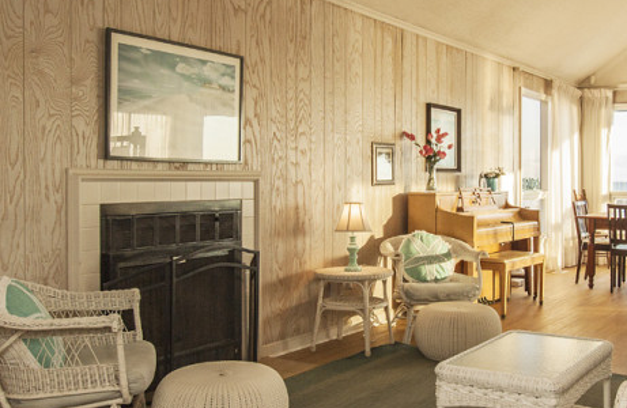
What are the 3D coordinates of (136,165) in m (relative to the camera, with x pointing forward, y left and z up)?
(3.62, 0.89, 0.20)

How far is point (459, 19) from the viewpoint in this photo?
5644 mm

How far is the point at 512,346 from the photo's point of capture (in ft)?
9.65

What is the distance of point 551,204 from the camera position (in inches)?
313

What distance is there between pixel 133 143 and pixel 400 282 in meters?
2.09

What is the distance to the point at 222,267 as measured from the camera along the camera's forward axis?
3.98 meters

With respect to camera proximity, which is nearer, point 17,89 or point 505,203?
point 17,89

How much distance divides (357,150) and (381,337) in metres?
1.38

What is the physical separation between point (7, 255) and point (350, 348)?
7.30 feet

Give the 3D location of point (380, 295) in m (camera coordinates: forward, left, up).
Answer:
(5.27, -0.52, -0.71)

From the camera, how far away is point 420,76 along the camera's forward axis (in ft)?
18.6

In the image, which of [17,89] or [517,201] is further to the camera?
[517,201]

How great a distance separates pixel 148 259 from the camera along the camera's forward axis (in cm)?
365

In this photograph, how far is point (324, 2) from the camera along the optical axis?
4.70 m

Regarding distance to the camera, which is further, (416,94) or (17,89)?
(416,94)

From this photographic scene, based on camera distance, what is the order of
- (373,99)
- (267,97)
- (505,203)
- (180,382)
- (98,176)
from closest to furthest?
(180,382) → (98,176) → (267,97) → (373,99) → (505,203)

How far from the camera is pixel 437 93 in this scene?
5871mm

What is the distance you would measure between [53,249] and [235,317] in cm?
116

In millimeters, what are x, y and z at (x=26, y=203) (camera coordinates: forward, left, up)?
(3181, 1246, 5)

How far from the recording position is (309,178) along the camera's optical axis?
4.63m

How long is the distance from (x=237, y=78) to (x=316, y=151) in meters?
0.85

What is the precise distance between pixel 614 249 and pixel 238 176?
171 inches

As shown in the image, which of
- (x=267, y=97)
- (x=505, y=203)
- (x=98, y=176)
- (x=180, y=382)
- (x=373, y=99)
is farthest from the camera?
(x=505, y=203)
